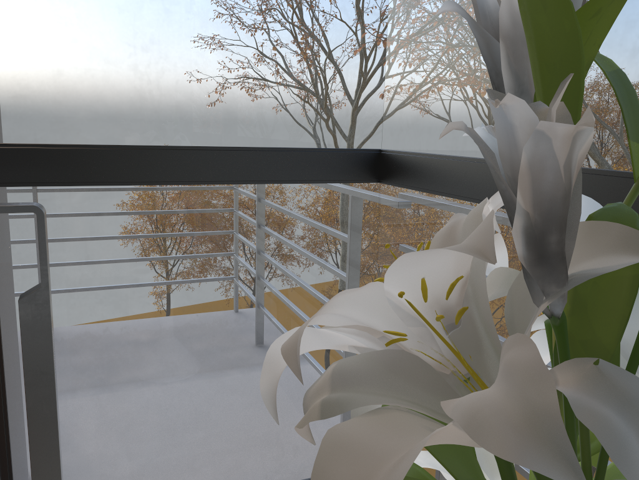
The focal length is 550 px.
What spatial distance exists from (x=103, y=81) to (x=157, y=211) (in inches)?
144

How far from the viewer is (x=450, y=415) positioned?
233 mm

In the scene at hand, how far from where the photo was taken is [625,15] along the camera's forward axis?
283 cm

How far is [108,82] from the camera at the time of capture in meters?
3.48

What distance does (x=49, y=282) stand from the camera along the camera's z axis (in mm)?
1005

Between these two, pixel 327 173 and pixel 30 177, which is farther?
pixel 327 173

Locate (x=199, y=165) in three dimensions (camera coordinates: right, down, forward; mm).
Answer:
(-294, -169, 1353)

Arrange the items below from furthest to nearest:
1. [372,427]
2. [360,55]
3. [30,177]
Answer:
[360,55] → [30,177] → [372,427]

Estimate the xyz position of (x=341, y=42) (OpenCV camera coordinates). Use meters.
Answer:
(0.16, -1.44, 4.14)

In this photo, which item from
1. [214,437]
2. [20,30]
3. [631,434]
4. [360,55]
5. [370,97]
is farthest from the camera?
[360,55]

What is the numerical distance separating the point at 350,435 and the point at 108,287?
22.8ft

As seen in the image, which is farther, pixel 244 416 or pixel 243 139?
pixel 244 416

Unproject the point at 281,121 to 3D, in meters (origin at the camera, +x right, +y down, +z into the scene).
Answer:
(-0.28, -0.83, 4.05)

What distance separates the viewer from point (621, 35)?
289 centimetres

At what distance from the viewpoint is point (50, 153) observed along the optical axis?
48.2 inches

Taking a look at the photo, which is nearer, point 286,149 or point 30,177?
point 30,177

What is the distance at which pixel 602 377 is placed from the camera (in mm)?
213

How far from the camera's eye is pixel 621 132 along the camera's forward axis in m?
11.7

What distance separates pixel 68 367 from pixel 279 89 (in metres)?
3.96

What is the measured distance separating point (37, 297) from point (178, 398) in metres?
5.52

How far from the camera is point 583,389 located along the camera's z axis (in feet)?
0.70

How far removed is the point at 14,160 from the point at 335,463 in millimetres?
1185

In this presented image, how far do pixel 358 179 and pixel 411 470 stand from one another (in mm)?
1139
